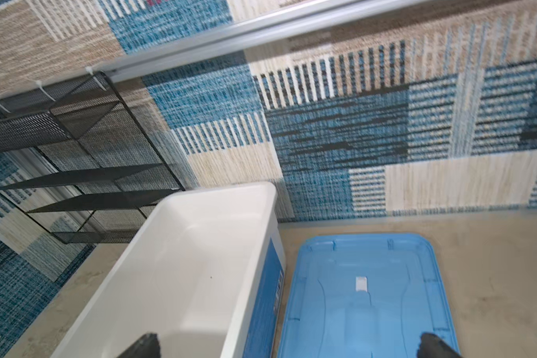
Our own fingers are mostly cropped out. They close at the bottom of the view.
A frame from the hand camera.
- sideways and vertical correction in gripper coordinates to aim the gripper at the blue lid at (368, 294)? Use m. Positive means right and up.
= [0.136, -0.244]
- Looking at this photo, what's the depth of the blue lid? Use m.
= 0.447
